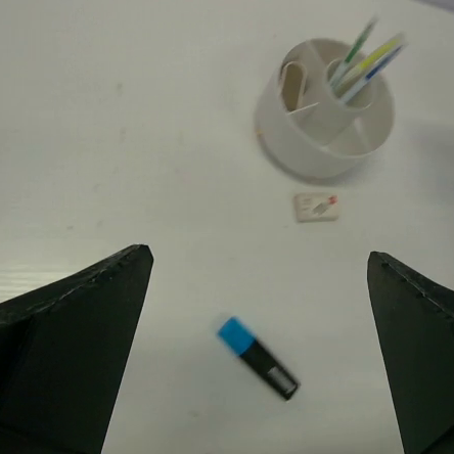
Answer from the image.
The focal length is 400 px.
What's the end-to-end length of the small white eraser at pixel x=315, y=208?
5.7 cm
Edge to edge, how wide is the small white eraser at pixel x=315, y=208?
3.5 cm
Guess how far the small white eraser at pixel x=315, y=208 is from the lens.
48.8 cm
